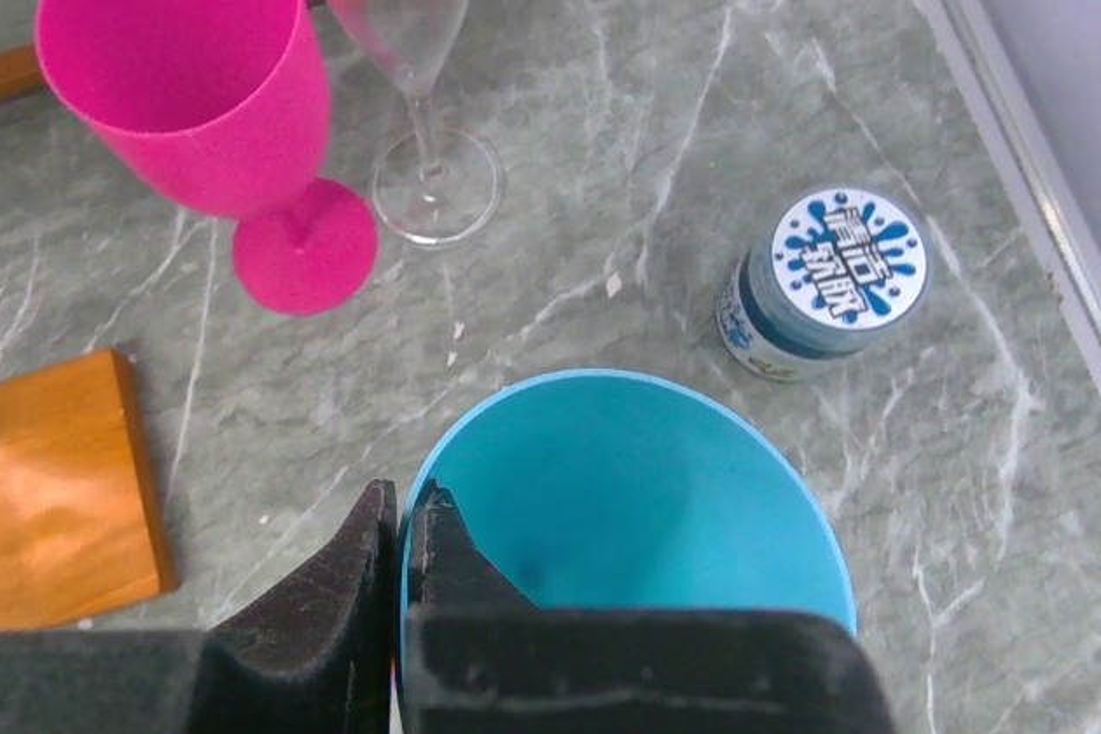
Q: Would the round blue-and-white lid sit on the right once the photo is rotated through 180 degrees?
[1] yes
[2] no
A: 2
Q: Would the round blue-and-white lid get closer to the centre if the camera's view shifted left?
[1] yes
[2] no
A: 2
